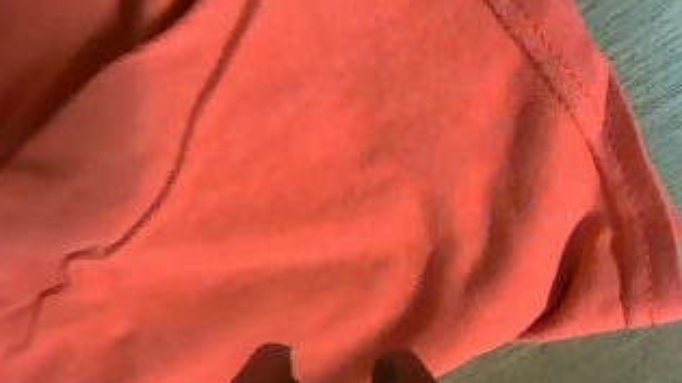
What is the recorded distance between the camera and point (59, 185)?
0.18 m

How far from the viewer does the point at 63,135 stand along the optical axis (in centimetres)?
17.0

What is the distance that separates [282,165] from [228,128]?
0.056 feet

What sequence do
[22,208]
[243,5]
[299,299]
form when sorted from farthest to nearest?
[299,299]
[22,208]
[243,5]

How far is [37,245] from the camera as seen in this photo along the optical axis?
18.9 centimetres

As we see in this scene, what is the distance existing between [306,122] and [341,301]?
5.5cm

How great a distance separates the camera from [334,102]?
175 millimetres

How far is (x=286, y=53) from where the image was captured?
168 mm

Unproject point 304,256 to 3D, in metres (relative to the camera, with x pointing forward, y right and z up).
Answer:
(0.195, -0.010, -0.017)

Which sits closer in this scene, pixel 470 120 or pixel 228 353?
pixel 470 120

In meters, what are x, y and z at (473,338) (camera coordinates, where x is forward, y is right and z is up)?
(0.199, 0.036, -0.040)

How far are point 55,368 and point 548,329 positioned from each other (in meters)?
0.14

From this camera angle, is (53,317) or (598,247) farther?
(53,317)

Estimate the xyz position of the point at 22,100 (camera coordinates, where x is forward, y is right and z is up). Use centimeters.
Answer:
(18.3, -8.4, 2.4)

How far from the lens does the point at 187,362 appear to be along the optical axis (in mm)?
213

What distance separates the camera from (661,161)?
179mm

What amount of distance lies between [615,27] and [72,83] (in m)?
0.14

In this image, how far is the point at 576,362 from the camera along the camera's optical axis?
0.20 m

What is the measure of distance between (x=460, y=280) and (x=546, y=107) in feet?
0.17

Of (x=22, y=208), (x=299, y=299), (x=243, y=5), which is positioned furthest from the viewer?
(x=299, y=299)

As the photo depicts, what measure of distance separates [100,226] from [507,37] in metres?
0.12

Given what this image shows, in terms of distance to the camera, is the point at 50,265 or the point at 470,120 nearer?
the point at 470,120

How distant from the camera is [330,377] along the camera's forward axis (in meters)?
0.21
